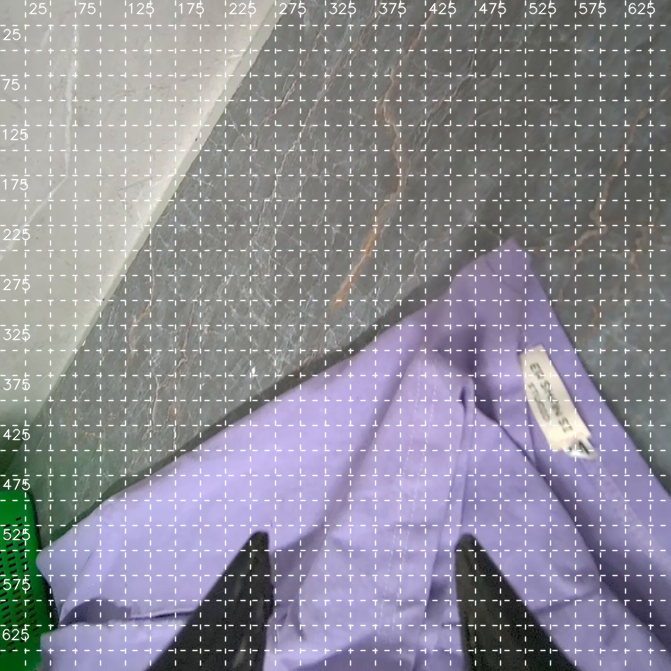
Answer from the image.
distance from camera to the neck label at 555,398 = 16.0 cm.
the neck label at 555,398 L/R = Right.
